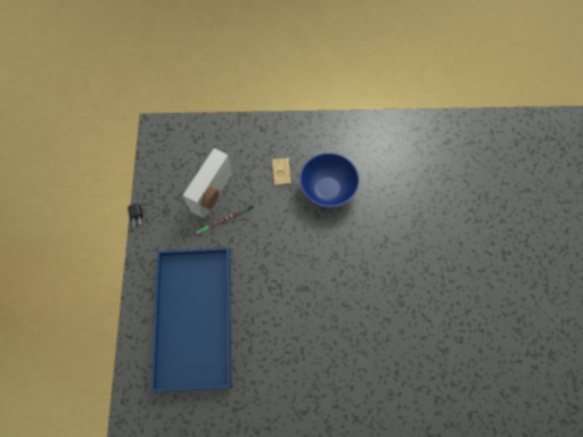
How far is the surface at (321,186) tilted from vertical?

89°.

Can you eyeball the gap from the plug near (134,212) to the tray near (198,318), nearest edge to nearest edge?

7.6 centimetres.

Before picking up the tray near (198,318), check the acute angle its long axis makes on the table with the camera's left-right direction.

87°.

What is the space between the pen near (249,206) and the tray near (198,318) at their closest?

4.0 centimetres.

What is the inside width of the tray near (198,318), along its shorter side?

14.1 centimetres.

